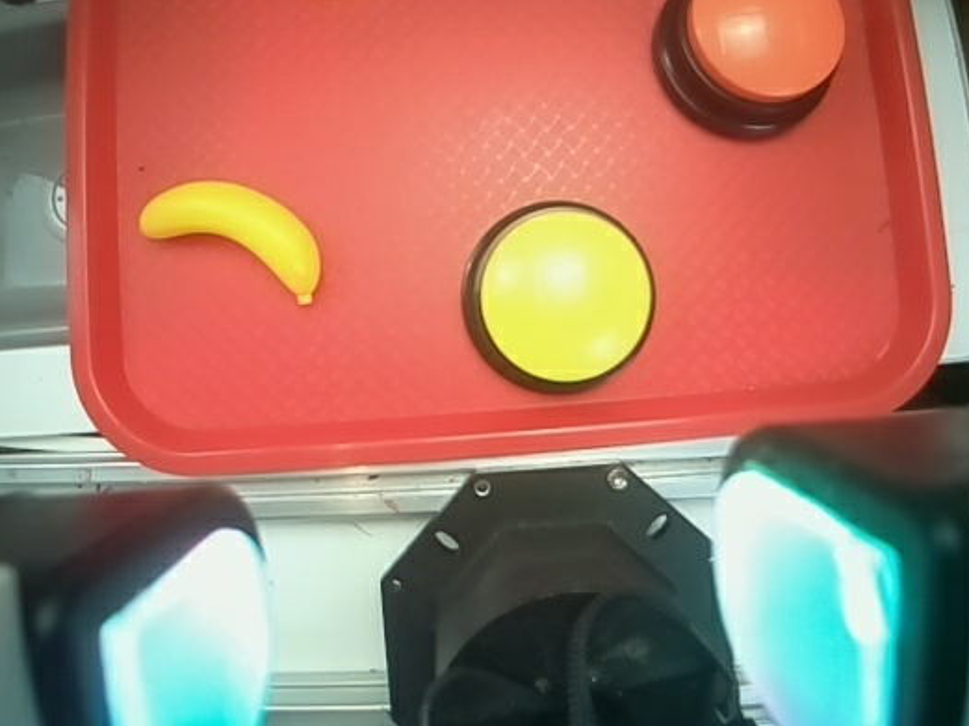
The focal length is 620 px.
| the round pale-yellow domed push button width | 8.3 centimetres |
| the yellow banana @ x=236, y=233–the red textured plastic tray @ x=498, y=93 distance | 13.9 centimetres |
